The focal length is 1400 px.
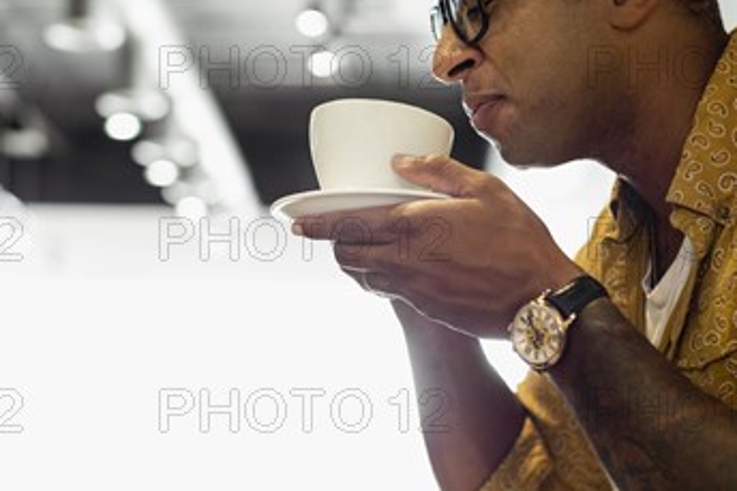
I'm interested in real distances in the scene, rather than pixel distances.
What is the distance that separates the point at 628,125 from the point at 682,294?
8.7 inches

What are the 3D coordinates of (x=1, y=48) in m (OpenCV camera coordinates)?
(-2.51, -1.34, 9.60)

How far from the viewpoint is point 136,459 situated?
10.9m

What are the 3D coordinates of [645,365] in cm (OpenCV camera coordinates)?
(21, 9, 104)

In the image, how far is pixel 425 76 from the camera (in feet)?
33.1

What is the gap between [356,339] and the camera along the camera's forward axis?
1173 cm

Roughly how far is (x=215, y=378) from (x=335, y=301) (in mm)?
1213

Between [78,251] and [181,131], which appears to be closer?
[181,131]

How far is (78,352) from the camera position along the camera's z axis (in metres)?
11.7

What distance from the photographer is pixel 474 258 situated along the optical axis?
113cm

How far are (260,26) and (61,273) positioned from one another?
3433 millimetres

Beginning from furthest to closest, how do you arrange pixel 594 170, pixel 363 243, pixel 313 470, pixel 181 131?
pixel 313 470
pixel 181 131
pixel 594 170
pixel 363 243

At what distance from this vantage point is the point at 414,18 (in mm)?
8920

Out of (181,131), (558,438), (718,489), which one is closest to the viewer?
(718,489)

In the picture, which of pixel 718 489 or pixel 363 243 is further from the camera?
pixel 363 243

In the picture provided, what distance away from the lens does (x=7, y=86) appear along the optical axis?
10.1 metres

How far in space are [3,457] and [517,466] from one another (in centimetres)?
265

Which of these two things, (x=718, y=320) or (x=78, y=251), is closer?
(x=718, y=320)

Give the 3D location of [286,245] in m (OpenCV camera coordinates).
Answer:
(-0.69, 0.00, 11.80)

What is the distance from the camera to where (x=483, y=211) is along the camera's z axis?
3.77 feet

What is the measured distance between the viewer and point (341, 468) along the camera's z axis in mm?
10958

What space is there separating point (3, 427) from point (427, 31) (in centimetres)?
588

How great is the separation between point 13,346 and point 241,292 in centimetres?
749
